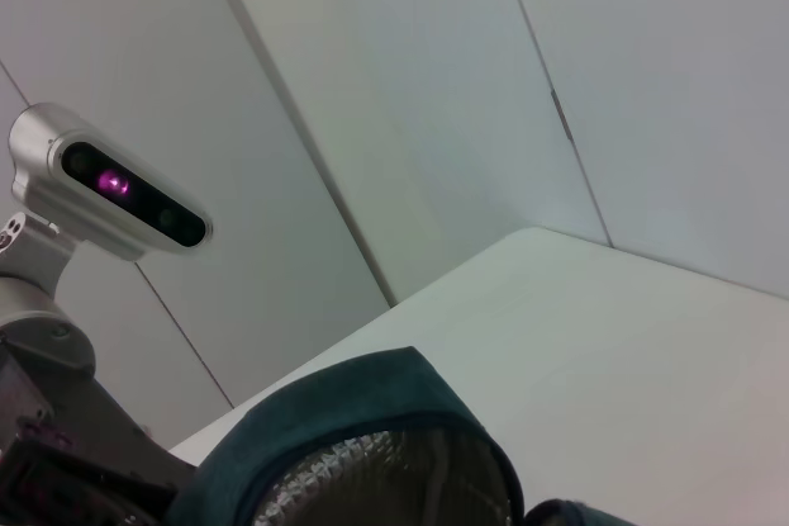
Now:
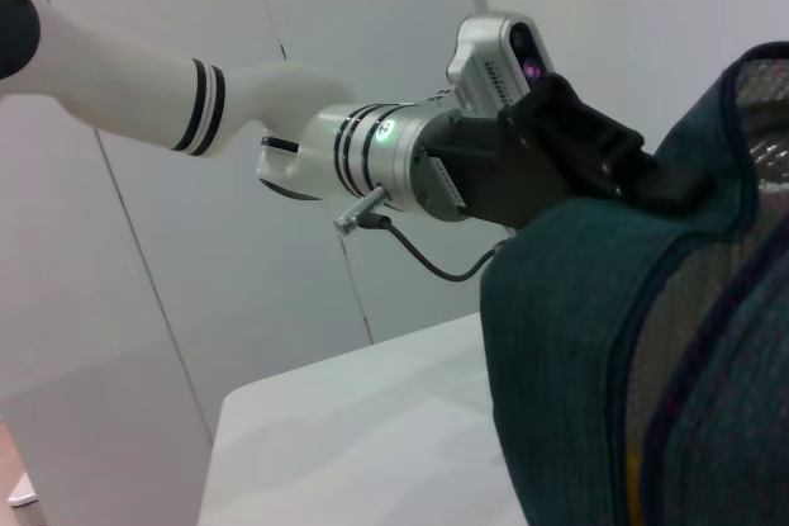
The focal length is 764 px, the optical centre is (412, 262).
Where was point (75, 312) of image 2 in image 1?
out of view
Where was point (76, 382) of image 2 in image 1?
out of view
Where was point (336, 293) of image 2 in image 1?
[151, 330]
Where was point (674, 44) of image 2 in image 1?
[415, 62]
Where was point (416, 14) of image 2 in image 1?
[154, 16]
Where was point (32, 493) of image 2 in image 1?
out of view
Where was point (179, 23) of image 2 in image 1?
out of view
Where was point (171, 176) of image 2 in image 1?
out of view
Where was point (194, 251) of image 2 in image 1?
out of view
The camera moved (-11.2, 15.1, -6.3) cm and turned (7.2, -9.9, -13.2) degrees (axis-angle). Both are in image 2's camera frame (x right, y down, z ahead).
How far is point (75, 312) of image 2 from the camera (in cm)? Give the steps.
Match in image 1: out of view, so can't triangulate
Estimated depth: about 141.7 cm
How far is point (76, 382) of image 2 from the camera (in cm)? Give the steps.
Match in image 1: out of view, so can't triangulate
Estimated depth: about 144.5 cm
